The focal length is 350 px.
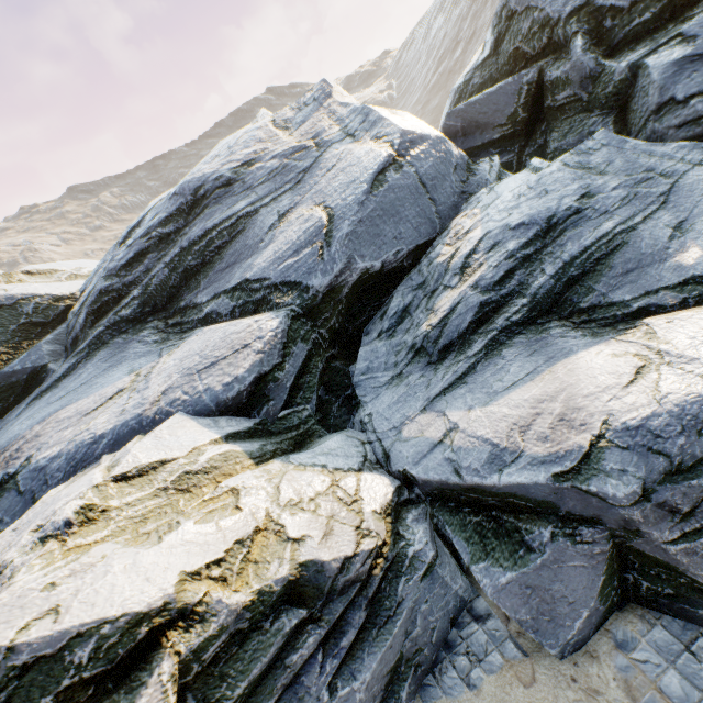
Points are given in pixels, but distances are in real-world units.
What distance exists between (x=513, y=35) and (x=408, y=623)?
1431cm

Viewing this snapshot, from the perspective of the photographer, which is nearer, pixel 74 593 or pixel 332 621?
pixel 74 593

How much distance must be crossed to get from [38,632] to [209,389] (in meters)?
3.21

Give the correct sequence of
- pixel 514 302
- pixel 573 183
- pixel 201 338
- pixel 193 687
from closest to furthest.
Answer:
pixel 193 687 < pixel 514 302 < pixel 573 183 < pixel 201 338

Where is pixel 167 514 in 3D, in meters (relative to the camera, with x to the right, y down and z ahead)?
(-2.06, 1.83, 3.94)

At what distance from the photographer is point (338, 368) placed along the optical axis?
7.50 m

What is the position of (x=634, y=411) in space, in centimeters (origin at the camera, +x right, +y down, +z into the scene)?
(266, 56, 331)

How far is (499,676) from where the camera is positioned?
3807mm

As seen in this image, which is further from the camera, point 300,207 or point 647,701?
point 300,207

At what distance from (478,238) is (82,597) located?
6798 mm

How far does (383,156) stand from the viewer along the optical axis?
7.52 meters

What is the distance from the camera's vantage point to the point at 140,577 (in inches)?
123

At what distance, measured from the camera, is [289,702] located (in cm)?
339

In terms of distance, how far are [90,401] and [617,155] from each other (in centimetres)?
1079

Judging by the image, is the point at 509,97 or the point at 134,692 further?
the point at 509,97

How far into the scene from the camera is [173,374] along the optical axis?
6.35 metres

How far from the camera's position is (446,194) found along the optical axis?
7.66 metres

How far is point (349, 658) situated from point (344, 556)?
104 centimetres

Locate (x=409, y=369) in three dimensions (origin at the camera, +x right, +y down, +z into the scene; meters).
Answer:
(0.99, 0.31, 6.02)

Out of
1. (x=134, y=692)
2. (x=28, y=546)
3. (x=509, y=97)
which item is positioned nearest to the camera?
(x=134, y=692)

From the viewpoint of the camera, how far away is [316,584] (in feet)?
12.0

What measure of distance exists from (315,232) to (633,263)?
5.33 meters

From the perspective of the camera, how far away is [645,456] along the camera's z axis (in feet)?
10.2
